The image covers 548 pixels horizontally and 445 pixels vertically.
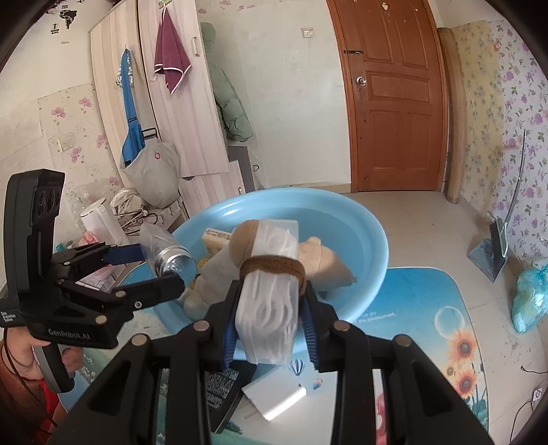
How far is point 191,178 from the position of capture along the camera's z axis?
3.179 ft

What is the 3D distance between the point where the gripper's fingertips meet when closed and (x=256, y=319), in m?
0.043

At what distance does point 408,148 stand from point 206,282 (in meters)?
1.710

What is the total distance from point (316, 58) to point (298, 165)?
84.2 cm

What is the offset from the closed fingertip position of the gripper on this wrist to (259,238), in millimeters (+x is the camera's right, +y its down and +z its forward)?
(-9, -32, 9)

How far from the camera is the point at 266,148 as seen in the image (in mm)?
1499

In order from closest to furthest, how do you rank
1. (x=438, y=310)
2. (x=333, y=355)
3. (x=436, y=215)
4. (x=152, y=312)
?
(x=333, y=355) < (x=438, y=310) < (x=152, y=312) < (x=436, y=215)

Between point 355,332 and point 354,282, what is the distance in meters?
0.106

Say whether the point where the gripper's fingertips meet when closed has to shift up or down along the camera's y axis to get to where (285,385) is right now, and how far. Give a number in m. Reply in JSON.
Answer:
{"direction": "down", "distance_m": 0.096}

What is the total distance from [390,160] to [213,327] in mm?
1704

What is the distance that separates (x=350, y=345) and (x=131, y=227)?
98.2 centimetres

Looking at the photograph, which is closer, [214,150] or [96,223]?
[96,223]

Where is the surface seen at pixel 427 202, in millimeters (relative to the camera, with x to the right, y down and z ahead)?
(1221, -226, 1302)

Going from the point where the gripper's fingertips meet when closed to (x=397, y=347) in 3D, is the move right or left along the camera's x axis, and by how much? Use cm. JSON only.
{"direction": "right", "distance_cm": 4.4}

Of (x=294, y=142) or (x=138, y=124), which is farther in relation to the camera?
(x=294, y=142)

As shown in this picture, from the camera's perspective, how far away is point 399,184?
4.789 feet

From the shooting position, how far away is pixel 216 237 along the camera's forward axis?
0.817ft

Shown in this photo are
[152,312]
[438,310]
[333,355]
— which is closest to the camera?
[333,355]

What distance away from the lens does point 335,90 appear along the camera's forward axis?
1160mm

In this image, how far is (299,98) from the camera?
1.238 m

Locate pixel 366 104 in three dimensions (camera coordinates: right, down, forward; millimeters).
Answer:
(667, -887, 1170)

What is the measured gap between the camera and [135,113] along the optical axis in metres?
0.718

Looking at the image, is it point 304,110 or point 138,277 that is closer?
point 138,277

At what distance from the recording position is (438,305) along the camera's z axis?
0.190 metres

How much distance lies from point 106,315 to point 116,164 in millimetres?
1275

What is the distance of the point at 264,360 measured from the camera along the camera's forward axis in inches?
3.84

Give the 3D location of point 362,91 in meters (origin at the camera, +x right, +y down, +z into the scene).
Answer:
(0.628, -0.966, 1.121)
